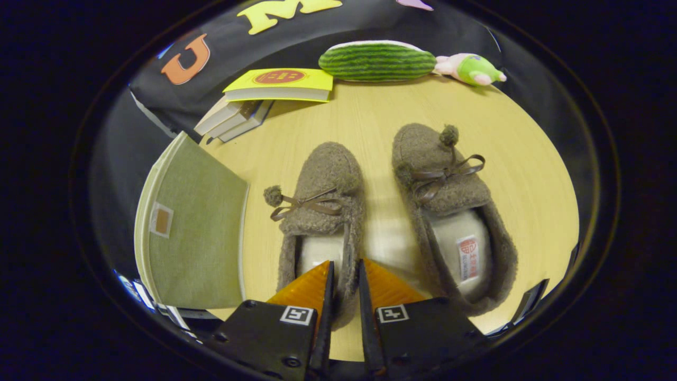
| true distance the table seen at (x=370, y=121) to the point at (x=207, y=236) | 33.7 cm |
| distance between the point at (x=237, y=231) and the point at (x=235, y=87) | 38.0 cm |
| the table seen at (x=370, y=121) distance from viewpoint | 28.0 cm |
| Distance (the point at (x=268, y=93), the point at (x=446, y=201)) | 41.9 cm |
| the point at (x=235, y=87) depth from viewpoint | 27.0 cm |
